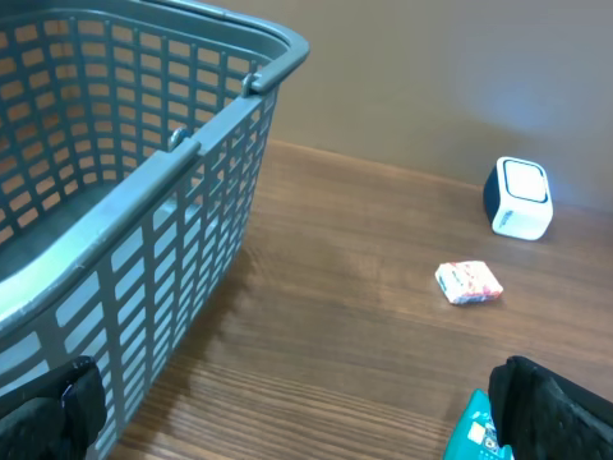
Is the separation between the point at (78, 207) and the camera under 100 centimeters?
yes
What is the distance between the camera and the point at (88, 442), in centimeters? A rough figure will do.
approximately 9 centimeters
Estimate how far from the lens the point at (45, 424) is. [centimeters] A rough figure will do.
approximately 8 centimeters
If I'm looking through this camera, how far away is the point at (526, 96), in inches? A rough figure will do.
approximately 27 inches
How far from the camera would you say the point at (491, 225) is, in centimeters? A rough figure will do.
approximately 71 centimeters
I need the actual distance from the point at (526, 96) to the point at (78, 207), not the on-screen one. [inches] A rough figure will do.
approximately 28 inches
